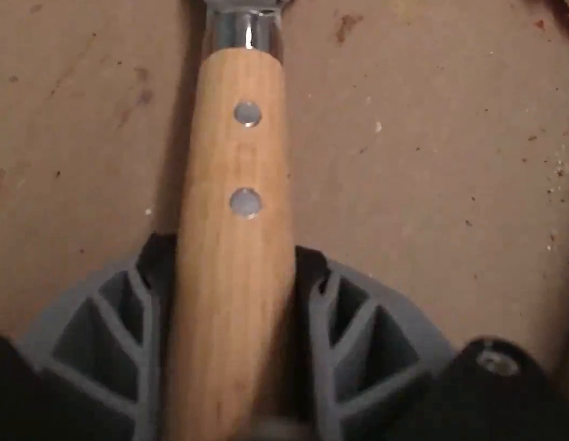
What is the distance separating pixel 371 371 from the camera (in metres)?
0.099

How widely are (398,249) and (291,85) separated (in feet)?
0.172

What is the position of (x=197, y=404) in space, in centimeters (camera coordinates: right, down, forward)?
(-1.5, 3.3, 9.9)

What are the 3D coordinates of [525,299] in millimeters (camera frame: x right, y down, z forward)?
(60, 20, 136)

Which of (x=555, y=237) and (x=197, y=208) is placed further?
(x=555, y=237)

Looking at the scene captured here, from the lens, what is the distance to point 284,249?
11.3cm

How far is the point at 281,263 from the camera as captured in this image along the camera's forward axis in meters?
0.112

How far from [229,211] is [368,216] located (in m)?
0.043

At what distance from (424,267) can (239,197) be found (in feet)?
0.173

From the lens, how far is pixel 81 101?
141 millimetres

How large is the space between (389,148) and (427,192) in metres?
0.015

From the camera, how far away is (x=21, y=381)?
0.075 m

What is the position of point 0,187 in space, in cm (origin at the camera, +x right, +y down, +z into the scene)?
(-7.5, -0.7, 13.3)

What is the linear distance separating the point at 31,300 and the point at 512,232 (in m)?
0.122

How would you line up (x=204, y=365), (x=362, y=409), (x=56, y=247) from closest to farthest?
(x=362, y=409)
(x=204, y=365)
(x=56, y=247)

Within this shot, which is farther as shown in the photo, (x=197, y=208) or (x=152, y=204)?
(x=152, y=204)

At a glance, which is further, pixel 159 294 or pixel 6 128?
pixel 6 128

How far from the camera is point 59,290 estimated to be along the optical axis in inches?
5.07

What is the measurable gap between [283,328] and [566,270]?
7.9 centimetres

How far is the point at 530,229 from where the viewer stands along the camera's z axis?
14.0 cm

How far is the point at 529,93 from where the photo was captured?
0.150m

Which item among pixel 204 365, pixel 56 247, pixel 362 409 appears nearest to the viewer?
pixel 362 409

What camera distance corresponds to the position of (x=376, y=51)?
0.495 ft
